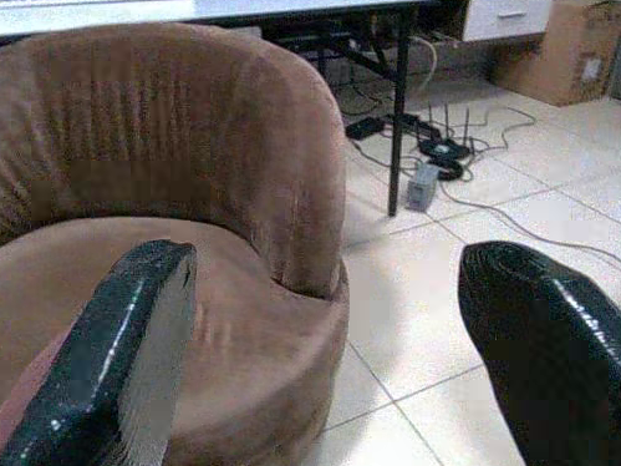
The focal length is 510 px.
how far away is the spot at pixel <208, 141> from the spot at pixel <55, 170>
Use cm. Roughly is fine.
31
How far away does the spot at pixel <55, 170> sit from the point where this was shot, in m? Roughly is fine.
0.97
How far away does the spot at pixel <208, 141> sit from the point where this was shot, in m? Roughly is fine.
0.94
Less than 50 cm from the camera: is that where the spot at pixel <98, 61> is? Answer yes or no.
no
